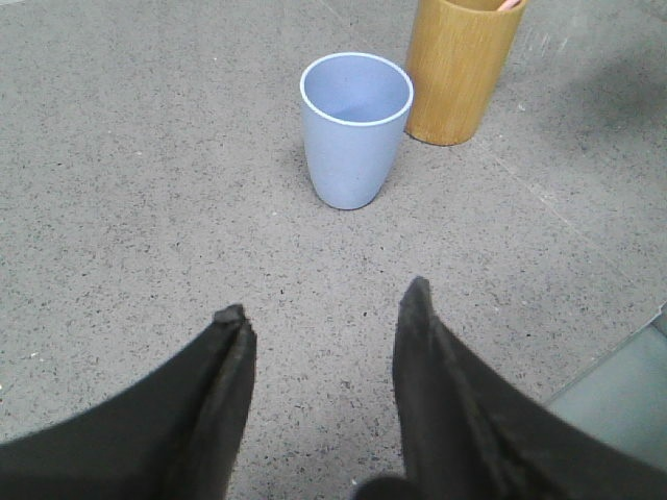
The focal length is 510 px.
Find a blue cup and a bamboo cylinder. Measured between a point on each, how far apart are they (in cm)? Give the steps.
Blue cup: at (357, 94), depth ≈ 39.7 cm
Bamboo cylinder: at (462, 36), depth ≈ 38.8 cm
Difference in the image plane ≈ 8.8 cm
Depth difference = 39.7 - 38.8 = 0.9 cm
Straight-line distance = √(difference in the image plane² + depth difference²) = √(8.8² + 0.9²) = 8.8 cm
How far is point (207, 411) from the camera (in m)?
0.083
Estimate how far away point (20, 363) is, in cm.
33.2
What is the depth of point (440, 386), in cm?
9.5
